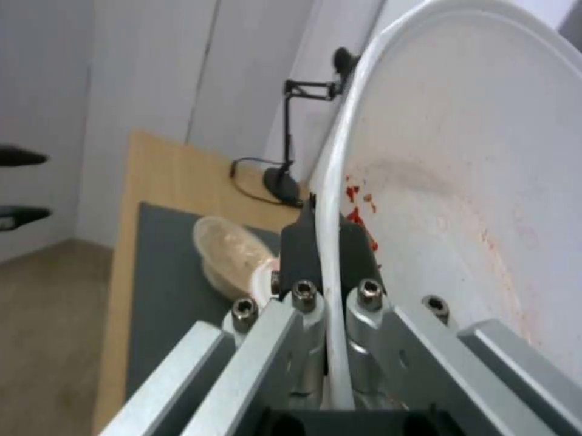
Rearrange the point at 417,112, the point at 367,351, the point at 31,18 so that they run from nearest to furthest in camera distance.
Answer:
1. the point at 367,351
2. the point at 417,112
3. the point at 31,18

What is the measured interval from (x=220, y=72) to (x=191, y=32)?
0.167m

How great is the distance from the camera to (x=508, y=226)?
0.200 metres

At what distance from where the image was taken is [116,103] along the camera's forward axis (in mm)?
1187

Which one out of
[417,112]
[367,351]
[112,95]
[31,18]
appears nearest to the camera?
[367,351]

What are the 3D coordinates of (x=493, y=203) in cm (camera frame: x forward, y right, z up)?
(20.1, 14.0, 0.8)

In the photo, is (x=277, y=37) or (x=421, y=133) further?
(x=277, y=37)

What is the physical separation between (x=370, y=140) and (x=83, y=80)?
1.322 m

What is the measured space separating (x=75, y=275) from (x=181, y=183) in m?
0.915

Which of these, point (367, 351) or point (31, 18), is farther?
point (31, 18)

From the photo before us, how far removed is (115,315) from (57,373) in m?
0.880

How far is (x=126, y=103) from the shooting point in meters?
1.200

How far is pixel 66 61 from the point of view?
3.454ft

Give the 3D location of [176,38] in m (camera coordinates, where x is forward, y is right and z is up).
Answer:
(1.156, -0.452, 0.531)

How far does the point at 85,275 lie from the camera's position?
139.7 cm

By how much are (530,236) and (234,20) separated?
1.248 metres

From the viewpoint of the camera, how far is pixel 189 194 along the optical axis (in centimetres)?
83.2

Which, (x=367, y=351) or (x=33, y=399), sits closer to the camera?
(x=367, y=351)

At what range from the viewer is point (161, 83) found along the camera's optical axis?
1.216 m

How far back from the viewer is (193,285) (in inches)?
24.96

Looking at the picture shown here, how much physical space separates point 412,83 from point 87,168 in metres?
1.454

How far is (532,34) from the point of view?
16.1cm

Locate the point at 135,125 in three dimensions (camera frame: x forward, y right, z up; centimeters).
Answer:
(125.6, -66.8, 29.8)
